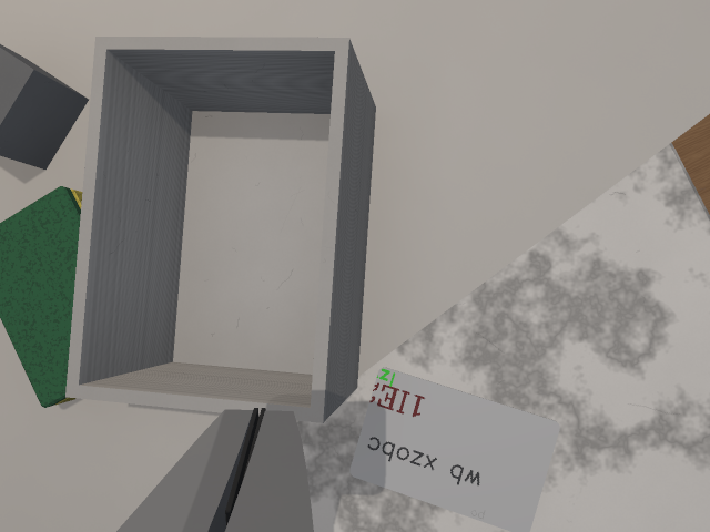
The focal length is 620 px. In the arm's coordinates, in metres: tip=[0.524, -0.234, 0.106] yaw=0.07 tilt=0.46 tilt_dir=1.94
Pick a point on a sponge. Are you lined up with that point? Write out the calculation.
Sponge: pixel (41, 288)
Spot straight below the gripper: (361, 360)
Offset right in the image ≈ -0.151 m
Offset up in the image ≈ 0.031 m
Image right, in the arm's axes = (cos(yaw), sin(yaw)) = (cos(0.07), sin(0.07)) = (0.998, 0.070)
Image up, in the arm's axes = (-sin(yaw), cos(yaw)) = (-0.070, 0.998)
Move = offset right × image right + offset up × image up = -0.151 × (0.998, 0.070) + 0.031 × (-0.070, 0.998) = (-0.153, 0.020) m
Goal = tip + move = (0.524, -0.234) + (-0.153, 0.020) = (0.371, -0.214) m
Distance to move = √((-0.153)² + 0.020²) = 0.154 m
Lined up (within 0.02 m)? 0.154 ≥ 0.02, so no
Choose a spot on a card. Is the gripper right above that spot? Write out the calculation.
Card: pixel (455, 450)
Spot straight below the gripper: (361, 360)
Offset right in the image ≈ 0.044 m
Offset up in the image ≈ -0.040 m
Image right, in the arm's axes = (cos(yaw), sin(yaw)) = (cos(0.07), sin(0.07)) = (0.998, 0.070)
Image up, in the arm's axes = (-sin(yaw), cos(yaw)) = (-0.070, 0.998)
Move = offset right × image right + offset up × image up = 0.044 × (0.998, 0.070) + (-0.040) × (-0.070, 0.998) = (0.047, -0.037) m
Goal = tip + move = (0.524, -0.234) + (0.047, -0.037) = (0.571, -0.271) m
Distance to move = √(0.047² + (-0.037)²) = 0.060 m
Lined up (within 0.02 m)? 0.060 ≥ 0.02, so no
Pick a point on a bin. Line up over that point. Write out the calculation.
Bin: pixel (223, 224)
Spot straight below the gripper: (361, 360)
Offset right in the image ≈ -0.070 m
Offset up in the image ≈ 0.064 m
Image right, in the arm's axes = (cos(yaw), sin(yaw)) = (cos(0.07), sin(0.07)) = (0.998, 0.070)
Image up, in the arm's axes = (-sin(yaw), cos(yaw)) = (-0.070, 0.998)
Move = offset right × image right + offset up × image up = -0.070 × (0.998, 0.070) + 0.064 × (-0.070, 0.998) = (-0.074, 0.059) m
Goal = tip + move = (0.524, -0.234) + (-0.074, 0.059) = (0.450, -0.175) m
Distance to move = √((-0.074)² + 0.059²) = 0.095 m
Lined up before moving (within 0.02 m)? 0.095 ≥ 0.02, so no
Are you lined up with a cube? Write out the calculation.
Cube: pixel (33, 111)
Spot straight below the gripper: (361, 360)
Offset right in the image ≈ -0.155 m
Offset up in the image ≈ 0.114 m
Image right, in the arm's axes = (cos(yaw), sin(yaw)) = (cos(0.07), sin(0.07)) = (0.998, 0.070)
Image up, in the arm's axes = (-sin(yaw), cos(yaw)) = (-0.070, 0.998)
Move = offset right × image right + offset up × image up = -0.155 × (0.998, 0.070) + 0.114 × (-0.070, 0.998) = (-0.163, 0.103) m
Goal = tip + move = (0.524, -0.234) + (-0.163, 0.103) = (0.361, -0.131) m
Distance to move = √((-0.163)² + 0.103²) = 0.193 m
Lined up (within 0.02 m)? 0.193 ≥ 0.02, so no
